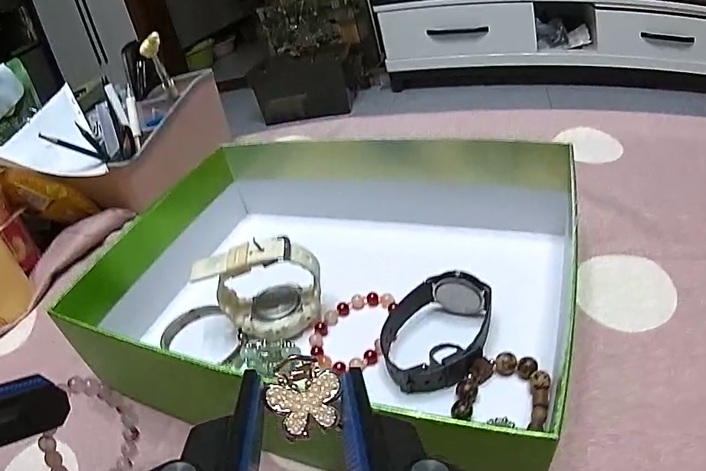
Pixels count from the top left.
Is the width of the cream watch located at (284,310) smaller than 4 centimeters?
No
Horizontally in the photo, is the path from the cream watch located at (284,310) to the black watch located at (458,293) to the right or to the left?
Right
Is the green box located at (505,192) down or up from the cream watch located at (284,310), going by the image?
Up
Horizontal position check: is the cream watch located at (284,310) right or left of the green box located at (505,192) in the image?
Left
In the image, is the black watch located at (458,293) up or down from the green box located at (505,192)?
Down
